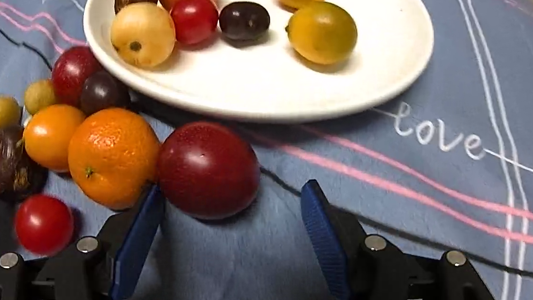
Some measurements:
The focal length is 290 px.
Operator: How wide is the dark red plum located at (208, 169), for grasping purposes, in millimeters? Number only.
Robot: 40
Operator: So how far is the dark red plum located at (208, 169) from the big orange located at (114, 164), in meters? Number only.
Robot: 0.039
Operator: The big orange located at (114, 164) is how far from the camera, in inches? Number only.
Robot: 4.2
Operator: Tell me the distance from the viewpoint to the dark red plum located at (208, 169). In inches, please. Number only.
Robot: 4.0
